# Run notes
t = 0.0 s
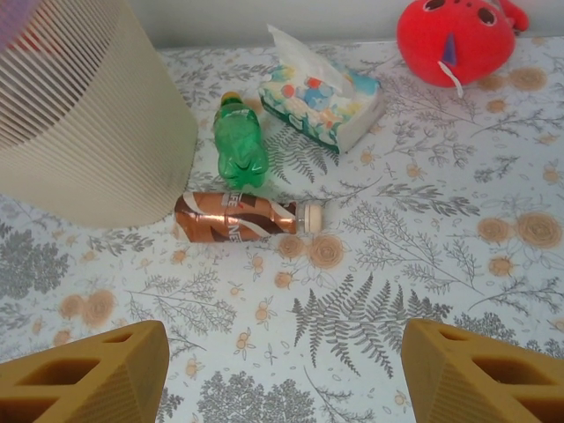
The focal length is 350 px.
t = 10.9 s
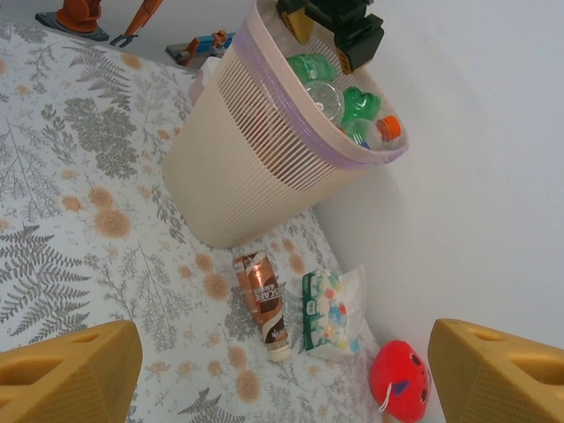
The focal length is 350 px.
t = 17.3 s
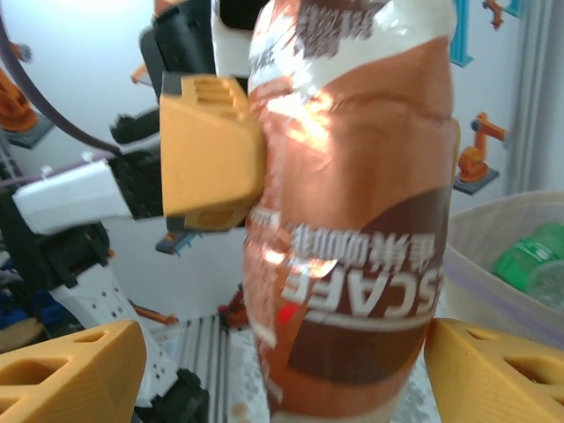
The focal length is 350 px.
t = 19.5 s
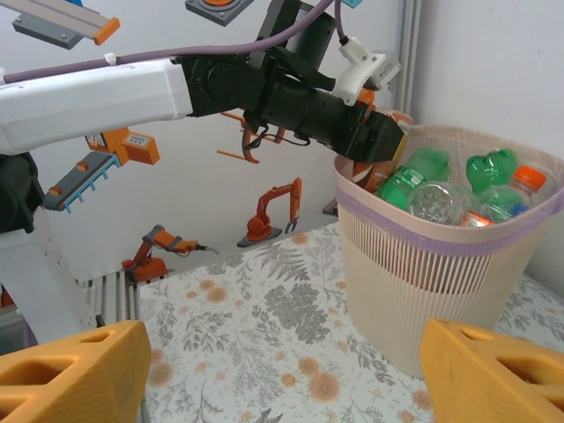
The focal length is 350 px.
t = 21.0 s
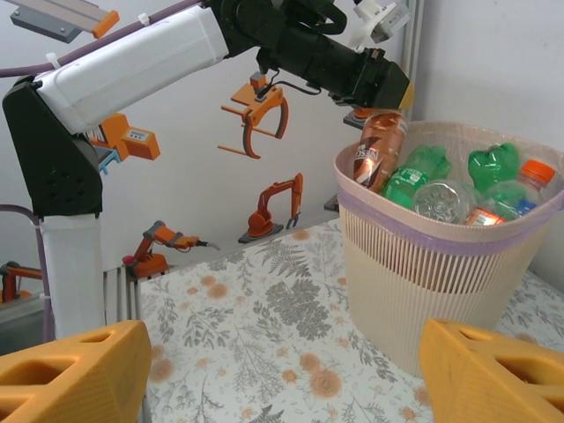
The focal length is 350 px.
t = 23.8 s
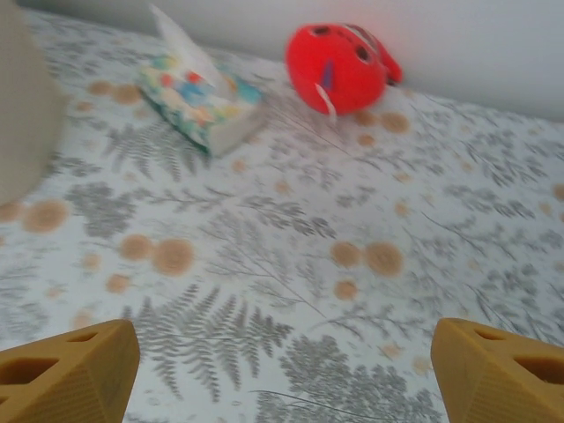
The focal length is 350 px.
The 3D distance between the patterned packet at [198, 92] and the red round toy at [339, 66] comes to 0.159 m.
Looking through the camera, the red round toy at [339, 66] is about 0.382 m away.
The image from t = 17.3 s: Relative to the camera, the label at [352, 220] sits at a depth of 0.071 m.
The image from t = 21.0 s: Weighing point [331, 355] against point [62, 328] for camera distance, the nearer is point [62, 328].
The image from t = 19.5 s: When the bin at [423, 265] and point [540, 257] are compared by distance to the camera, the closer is the bin at [423, 265].
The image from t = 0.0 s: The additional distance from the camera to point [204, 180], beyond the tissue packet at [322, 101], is 0.066 m.
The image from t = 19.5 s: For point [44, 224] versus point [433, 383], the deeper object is point [44, 224].
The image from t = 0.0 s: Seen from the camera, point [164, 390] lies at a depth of 0.368 m.
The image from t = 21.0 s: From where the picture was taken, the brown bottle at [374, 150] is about 0.452 m away.
